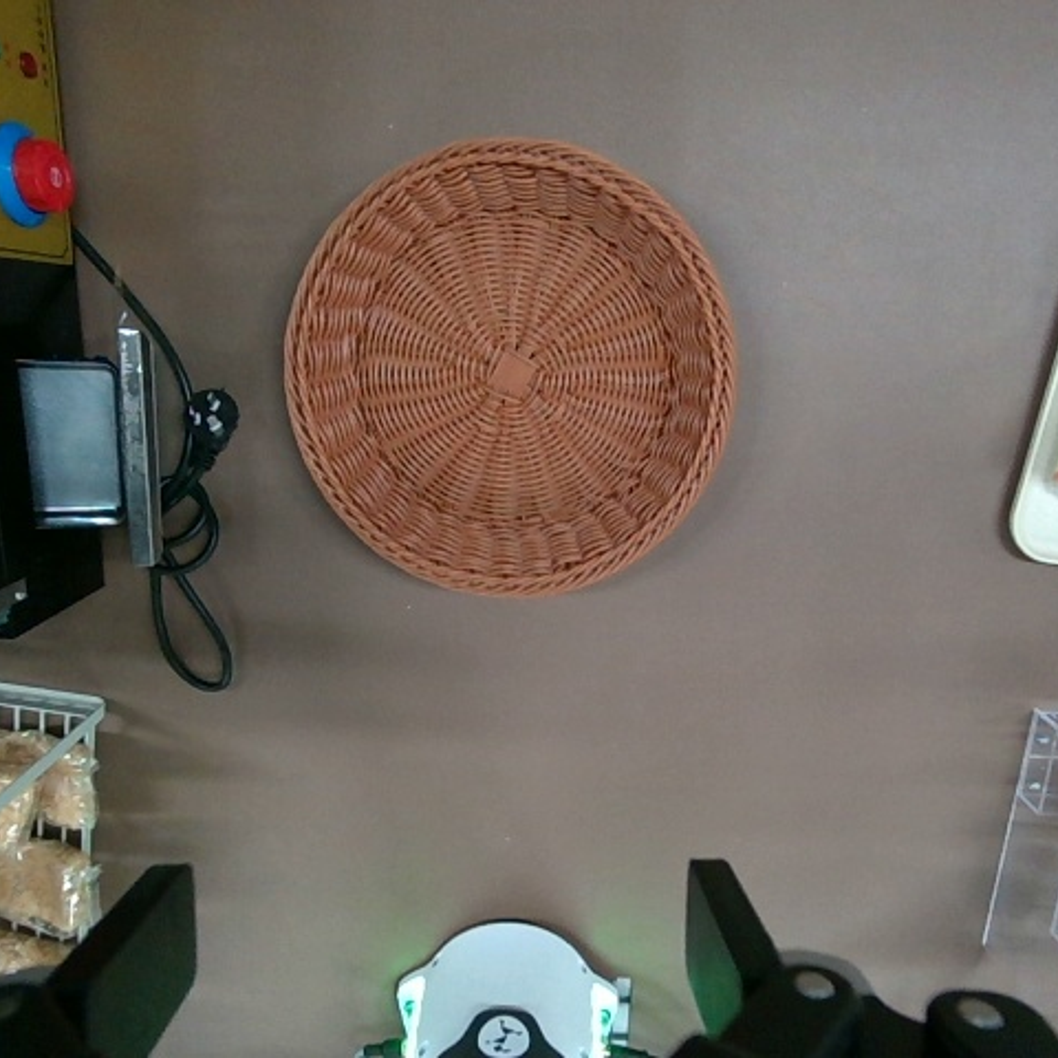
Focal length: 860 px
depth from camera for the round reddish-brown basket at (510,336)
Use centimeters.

Approximately 58.5 centimeters.

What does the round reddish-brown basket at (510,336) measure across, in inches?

11.3 inches

